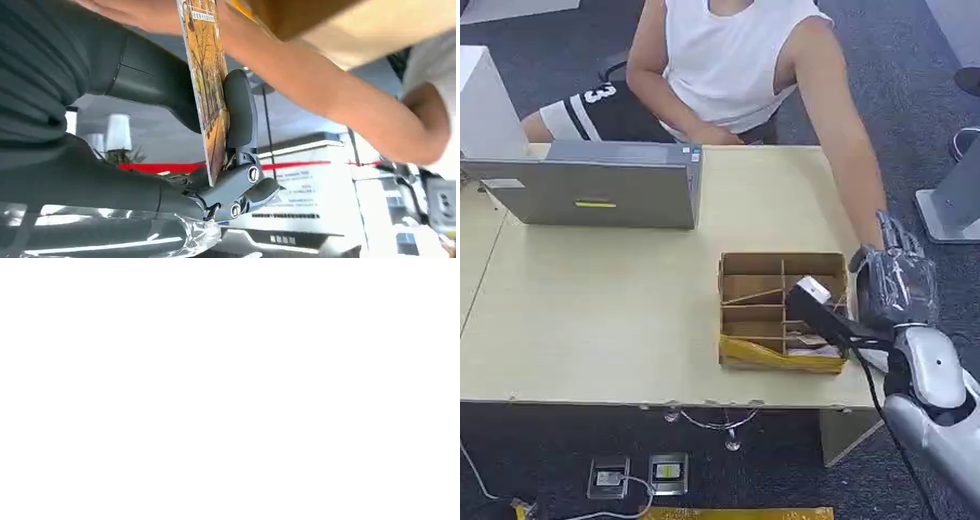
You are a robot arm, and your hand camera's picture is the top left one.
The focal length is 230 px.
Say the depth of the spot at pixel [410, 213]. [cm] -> I'd say 161.9 cm.
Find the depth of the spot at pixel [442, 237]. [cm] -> Looks like 138.8 cm.
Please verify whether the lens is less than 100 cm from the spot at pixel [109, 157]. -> No
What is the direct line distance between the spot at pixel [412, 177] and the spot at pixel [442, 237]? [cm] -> It's about 40.9 cm.
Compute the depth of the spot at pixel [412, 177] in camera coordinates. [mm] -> Around 1656 mm.
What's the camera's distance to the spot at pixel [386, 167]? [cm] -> I'd estimate 309.6 cm.
